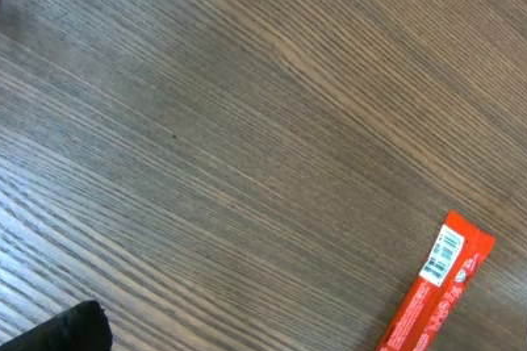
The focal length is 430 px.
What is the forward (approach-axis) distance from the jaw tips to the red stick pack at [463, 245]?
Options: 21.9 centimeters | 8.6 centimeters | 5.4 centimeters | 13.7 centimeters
13.7 centimeters
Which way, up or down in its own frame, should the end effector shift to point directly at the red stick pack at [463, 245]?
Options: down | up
down
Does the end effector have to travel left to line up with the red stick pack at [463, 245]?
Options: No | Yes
No
